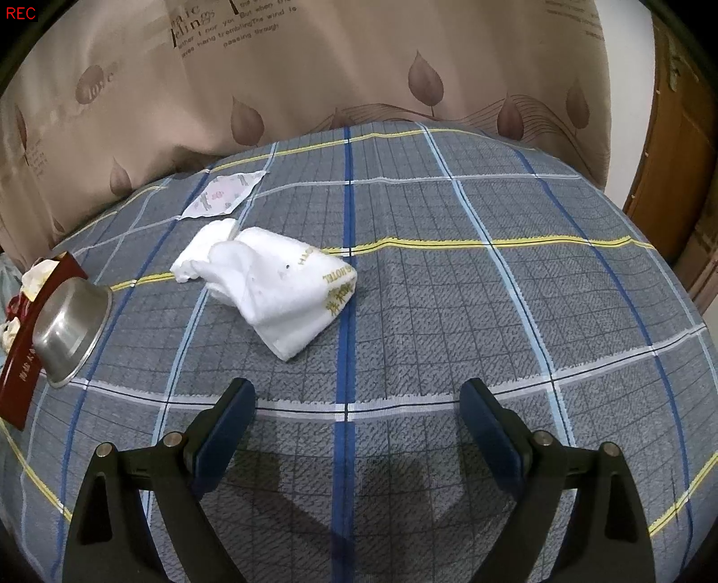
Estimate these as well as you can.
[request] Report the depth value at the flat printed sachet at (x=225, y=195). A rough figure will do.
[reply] I'd estimate 26 centimetres.
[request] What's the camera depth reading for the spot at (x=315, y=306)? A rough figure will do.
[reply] About 13 centimetres from the camera.
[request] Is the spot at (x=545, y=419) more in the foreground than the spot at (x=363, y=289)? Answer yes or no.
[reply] Yes.
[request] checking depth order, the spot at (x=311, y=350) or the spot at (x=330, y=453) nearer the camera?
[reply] Should be the spot at (x=330, y=453).
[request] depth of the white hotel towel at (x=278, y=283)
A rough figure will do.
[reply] Somewhere near 13 centimetres.
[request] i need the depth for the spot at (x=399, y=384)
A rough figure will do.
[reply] 12 centimetres or so.
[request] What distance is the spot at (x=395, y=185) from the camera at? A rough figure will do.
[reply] Close to 25 centimetres.
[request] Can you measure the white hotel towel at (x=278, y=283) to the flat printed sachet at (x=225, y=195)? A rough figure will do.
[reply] The distance is about 20 centimetres.
